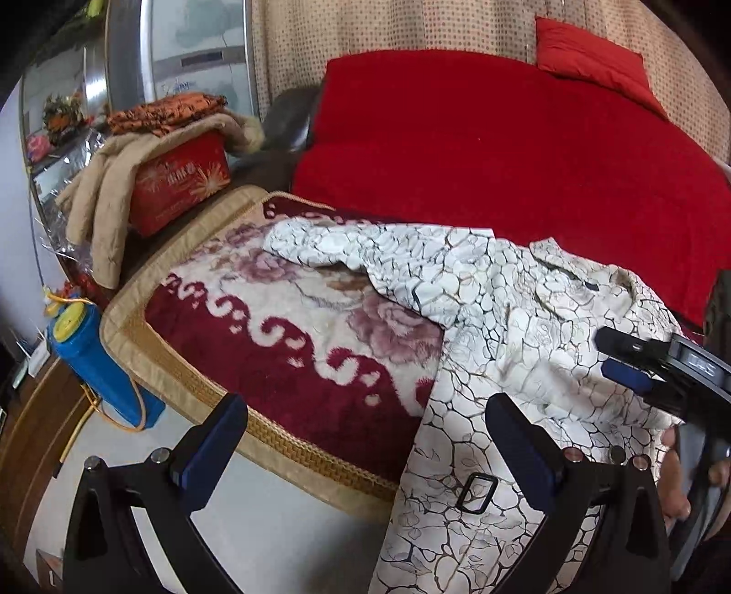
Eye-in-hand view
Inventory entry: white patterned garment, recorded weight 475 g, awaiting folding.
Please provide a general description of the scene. The photo shows an indoor living space with a sofa covered in red fabric and a floral textile, on which a white garment with a dark, irregular line pattern is spread out. A red box draped with cloth and a blue object with a yellow top are on the left, and a patterned curtain hangs in the background. Black gripper jaws appear in the foreground, and a hand is visible near another black device at the right edge.
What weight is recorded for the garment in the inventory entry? 475 g
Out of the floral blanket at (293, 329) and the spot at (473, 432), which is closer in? It looks like the spot at (473, 432) is nearer.
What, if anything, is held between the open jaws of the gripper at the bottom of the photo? The gripper is not holding anything between its open jaws.
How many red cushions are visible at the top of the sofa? One cushion
